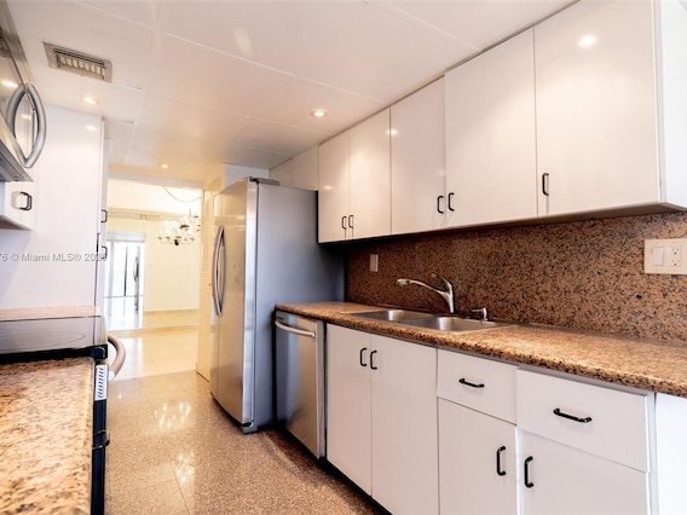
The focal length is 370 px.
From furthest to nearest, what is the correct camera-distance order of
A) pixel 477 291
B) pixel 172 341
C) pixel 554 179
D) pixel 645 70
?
pixel 172 341 > pixel 477 291 > pixel 554 179 > pixel 645 70

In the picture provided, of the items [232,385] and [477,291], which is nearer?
[477,291]

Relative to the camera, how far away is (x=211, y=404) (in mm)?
3173

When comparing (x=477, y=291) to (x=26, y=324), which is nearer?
(x=26, y=324)

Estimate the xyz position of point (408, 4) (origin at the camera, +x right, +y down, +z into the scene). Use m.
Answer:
(0.26, -1.01, 1.48)

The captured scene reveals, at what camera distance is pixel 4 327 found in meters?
1.53

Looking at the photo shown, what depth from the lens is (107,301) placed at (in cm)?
771

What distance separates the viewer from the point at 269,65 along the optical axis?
1914mm

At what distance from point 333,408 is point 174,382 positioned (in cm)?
237

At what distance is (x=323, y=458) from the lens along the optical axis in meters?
2.21

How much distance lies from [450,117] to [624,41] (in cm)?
74

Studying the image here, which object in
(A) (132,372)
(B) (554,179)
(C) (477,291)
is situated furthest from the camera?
(A) (132,372)

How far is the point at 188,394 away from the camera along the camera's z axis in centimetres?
341

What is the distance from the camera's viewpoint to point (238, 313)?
2.80 metres

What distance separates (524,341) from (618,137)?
2.58 ft

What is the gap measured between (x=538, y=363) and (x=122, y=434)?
2.72 m

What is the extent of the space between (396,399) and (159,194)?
20.7 feet

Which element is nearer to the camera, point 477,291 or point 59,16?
point 59,16

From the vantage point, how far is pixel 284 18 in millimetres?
1558

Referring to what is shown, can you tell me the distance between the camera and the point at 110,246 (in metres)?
7.71

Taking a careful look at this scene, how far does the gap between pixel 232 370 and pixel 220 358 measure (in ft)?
1.01

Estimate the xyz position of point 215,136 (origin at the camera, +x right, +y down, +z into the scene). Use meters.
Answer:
(-1.02, -0.96, 2.91)

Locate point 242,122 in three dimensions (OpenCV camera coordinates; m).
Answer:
(-0.73, -0.97, 2.66)
